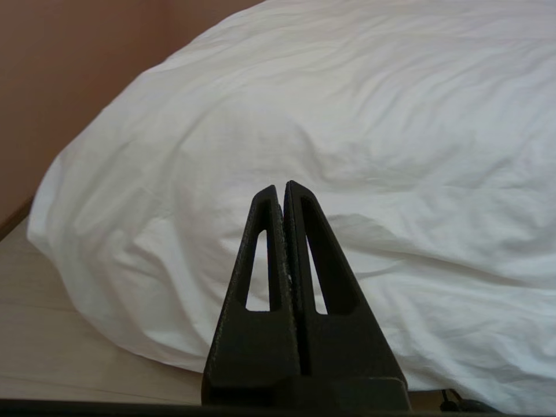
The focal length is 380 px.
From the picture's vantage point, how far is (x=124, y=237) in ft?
1.856

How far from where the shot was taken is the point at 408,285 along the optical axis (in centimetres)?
51.7

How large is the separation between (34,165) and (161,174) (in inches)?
43.78

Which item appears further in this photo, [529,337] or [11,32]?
[11,32]

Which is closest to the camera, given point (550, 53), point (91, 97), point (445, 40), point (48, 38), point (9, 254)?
point (550, 53)

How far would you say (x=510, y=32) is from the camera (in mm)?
910

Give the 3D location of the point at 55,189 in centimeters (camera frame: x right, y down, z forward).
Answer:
(-38.6, -3.4, 62.3)

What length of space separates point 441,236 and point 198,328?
0.367m

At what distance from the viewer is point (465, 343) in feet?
1.543

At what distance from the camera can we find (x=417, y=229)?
0.505m

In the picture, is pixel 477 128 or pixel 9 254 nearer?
pixel 477 128

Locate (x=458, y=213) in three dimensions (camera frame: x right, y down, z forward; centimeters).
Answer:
(23.0, 0.6, 49.8)

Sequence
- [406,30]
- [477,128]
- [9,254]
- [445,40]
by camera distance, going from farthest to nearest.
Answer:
[9,254], [406,30], [445,40], [477,128]

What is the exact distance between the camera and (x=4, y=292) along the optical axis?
996 millimetres

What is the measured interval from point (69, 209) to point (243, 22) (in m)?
0.686

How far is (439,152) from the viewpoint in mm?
500

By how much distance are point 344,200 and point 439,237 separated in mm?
131

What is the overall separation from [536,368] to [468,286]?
11.3 cm

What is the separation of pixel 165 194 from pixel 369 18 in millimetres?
821

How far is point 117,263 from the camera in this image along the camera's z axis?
1.920 ft

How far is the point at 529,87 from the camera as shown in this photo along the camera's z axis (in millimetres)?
577

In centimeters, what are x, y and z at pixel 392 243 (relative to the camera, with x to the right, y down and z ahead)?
(15.1, 4.6, 50.9)
